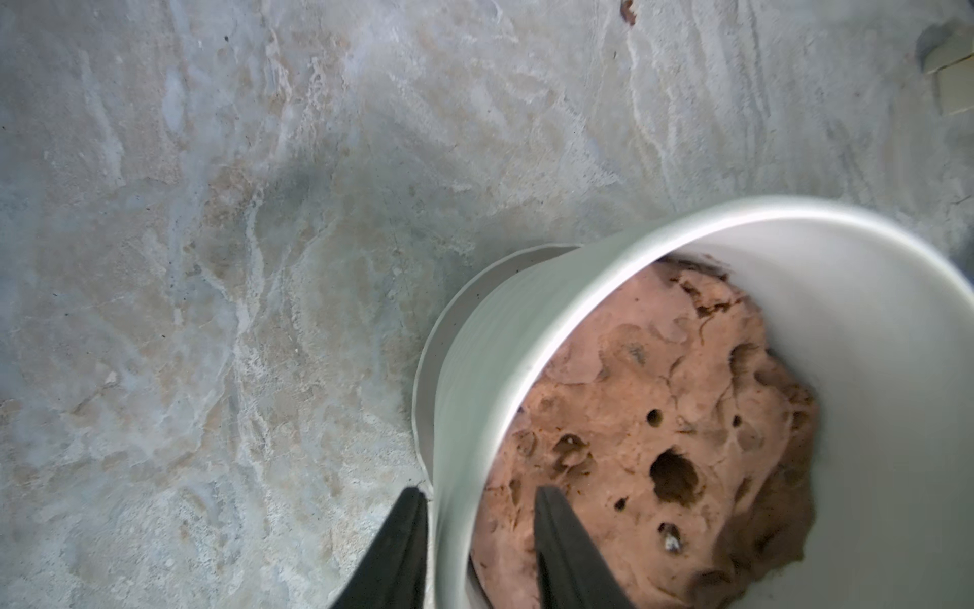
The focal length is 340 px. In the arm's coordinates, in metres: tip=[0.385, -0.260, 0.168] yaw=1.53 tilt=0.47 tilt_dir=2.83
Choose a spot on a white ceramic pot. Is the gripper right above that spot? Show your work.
White ceramic pot: at (867, 303)
Going straight down, the gripper lands at: (453, 377)
Error right in the picture ≈ 0.129 m
Error up in the picture ≈ 0.052 m
Picture right, in the arm's axes = (cos(yaw), sin(yaw)) = (cos(1.53), sin(1.53)) = (0.041, 0.999)
Picture up, in the arm's axes = (-sin(yaw), cos(yaw)) = (-0.999, 0.041)
Move = error right · picture right + error up · picture up = 0.129 · (0.041, 0.999) + 0.052 · (-0.999, 0.041) = (-0.047, 0.131) m
Target = tip + move = (0.385, -0.260) + (-0.047, 0.131) = (0.338, -0.129) m
Length of the move = √((-0.047)² + 0.131²) = 0.139 m
Lined up (within 0.02 m)? 0.139 ≥ 0.02, so no
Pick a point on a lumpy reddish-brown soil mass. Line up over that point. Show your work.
Lumpy reddish-brown soil mass: at (667, 421)
Going straight down, the gripper lands at: (453, 377)
Error right in the picture ≈ 0.085 m
Error up in the picture ≈ 0.004 m
Picture right, in the arm's axes = (cos(yaw), sin(yaw)) = (cos(1.53), sin(1.53)) = (0.041, 0.999)
Picture up, in the arm's axes = (-sin(yaw), cos(yaw)) = (-0.999, 0.041)
Move = error right · picture right + error up · picture up = 0.085 · (0.041, 0.999) + 0.004 · (-0.999, 0.041) = (-0.001, 0.085) m
Target = tip + move = (0.385, -0.260) + (-0.001, 0.085) = (0.384, -0.175) m
Length of the move = √((-0.001)² + 0.085²) = 0.085 m
Lined up already (within 0.02 m)? 0.085 ≥ 0.02, so no
